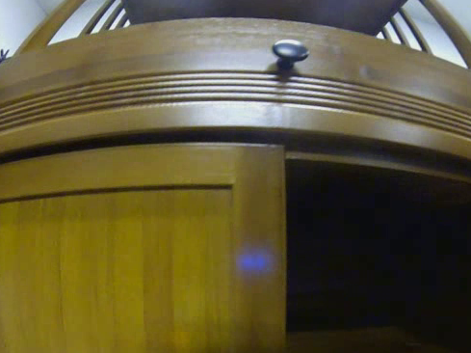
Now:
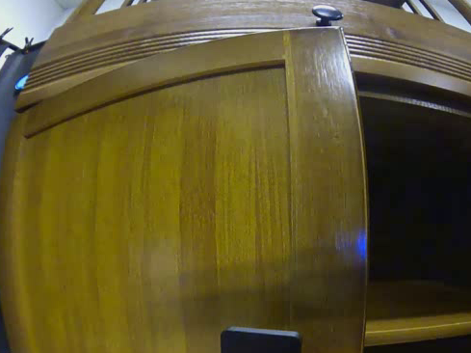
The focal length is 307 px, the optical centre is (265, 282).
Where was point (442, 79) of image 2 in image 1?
[411, 131]
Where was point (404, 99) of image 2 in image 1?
[363, 160]
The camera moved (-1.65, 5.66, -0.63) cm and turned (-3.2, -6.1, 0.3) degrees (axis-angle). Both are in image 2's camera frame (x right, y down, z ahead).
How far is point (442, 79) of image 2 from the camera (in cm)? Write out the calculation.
In image 1: (411, 131)
Lens distortion: too large to triangulate
Depth ≈ 16.8 cm
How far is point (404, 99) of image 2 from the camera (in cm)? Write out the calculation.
In image 1: (363, 160)
Lens distortion: too large to triangulate
Depth ≈ 18.1 cm
